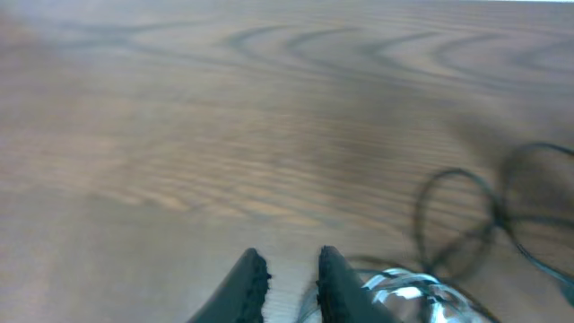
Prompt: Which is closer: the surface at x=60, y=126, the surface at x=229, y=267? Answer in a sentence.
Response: Measured from the camera, the closer of the surface at x=60, y=126 and the surface at x=229, y=267 is the surface at x=229, y=267.

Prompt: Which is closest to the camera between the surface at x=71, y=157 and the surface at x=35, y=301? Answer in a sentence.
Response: Checking the surface at x=71, y=157 against the surface at x=35, y=301, the one with less depth is the surface at x=35, y=301.

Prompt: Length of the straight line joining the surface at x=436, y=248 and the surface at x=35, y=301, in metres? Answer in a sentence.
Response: The vector from the surface at x=436, y=248 to the surface at x=35, y=301 has a length of 0.453m.

